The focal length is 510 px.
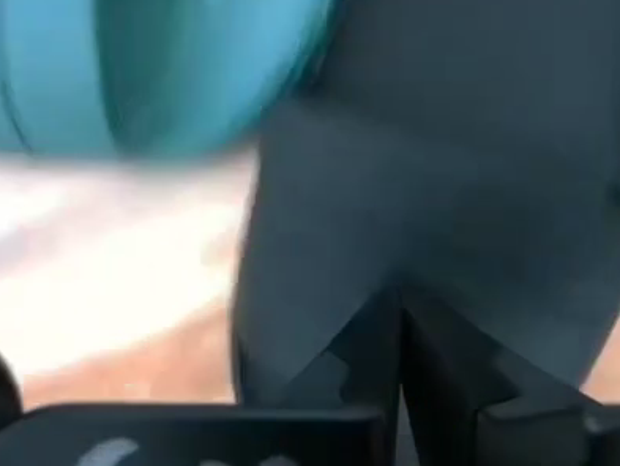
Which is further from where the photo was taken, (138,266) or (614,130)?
(138,266)

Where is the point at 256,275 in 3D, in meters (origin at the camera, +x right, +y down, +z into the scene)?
(-0.016, 0.013, 0.162)

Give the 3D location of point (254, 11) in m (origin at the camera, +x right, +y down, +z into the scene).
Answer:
(-0.015, -0.063, 0.145)

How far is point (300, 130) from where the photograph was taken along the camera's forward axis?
151mm

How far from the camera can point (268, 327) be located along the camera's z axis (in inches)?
6.35

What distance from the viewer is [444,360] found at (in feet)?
0.229

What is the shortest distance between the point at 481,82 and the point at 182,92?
0.089 m

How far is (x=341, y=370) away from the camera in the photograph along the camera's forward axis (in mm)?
67

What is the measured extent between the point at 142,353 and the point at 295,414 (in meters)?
0.167

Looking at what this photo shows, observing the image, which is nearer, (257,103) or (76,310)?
(257,103)

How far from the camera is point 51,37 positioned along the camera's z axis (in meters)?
0.129

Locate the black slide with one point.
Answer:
[423,201]

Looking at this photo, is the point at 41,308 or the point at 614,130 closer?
the point at 614,130

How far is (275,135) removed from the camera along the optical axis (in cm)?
15.4

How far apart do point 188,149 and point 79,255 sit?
0.225 ft

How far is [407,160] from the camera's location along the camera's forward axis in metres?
0.146

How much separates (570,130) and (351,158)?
6.5 cm

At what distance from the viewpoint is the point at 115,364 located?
0.192 metres
